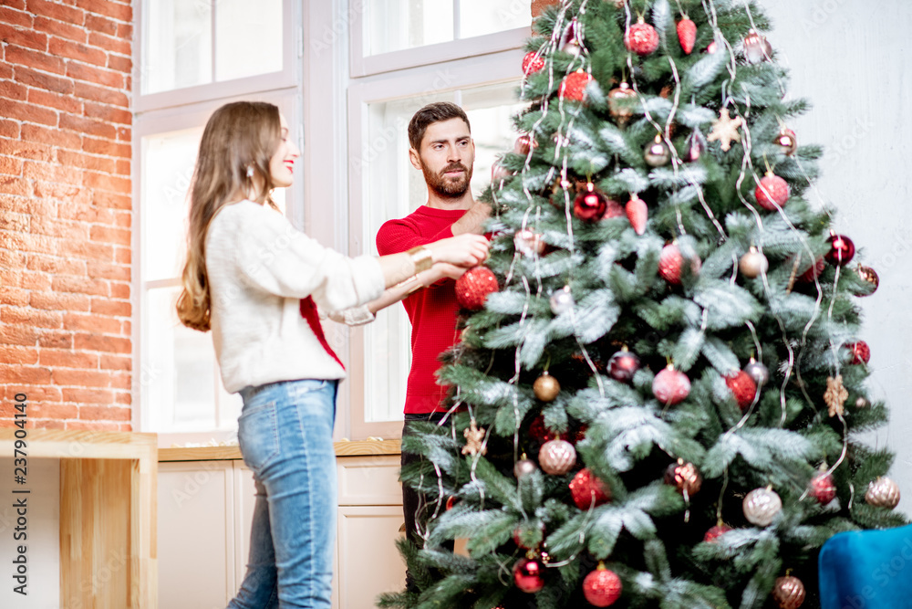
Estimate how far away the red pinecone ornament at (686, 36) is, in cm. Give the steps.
Edge pixels: (682, 16), (692, 50)
Actual size ≈ 7.0 cm
Size in pixels = √((692 - 682)² + (50 - 16)²) = 35 px
Focal length ≈ 2020 px
Distance from the camera = focal length · actual size / size in pixels = 2020 · 7.0 / 35 = 404.0 cm
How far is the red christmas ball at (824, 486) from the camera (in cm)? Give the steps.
Edge pixels: (823, 471), (823, 504)
Actual size ≈ 6.4 cm
Size in pixels = 504 - 471 = 33 px
Distance from the camera = focal length · actual size / size in pixels = 2020 · 6.4 / 33 = 391.8 cm
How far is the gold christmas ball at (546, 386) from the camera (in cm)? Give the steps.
Edge pixels: (554, 377), (537, 398)
Actual size ≈ 5.2 cm
Size in pixels = √((554 - 537)² + (398 - 377)²) = 27 px
Distance from the camera = focal length · actual size / size in pixels = 2020 · 5.2 / 27 = 389.0 cm
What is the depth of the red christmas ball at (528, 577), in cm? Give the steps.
Edge pixels: (529, 558), (529, 593)
Actual size ≈ 6.7 cm
Size in pixels = 593 - 558 = 35 px
Distance from the camera = focal length · actual size / size in pixels = 2020 · 6.7 / 35 = 386.7 cm
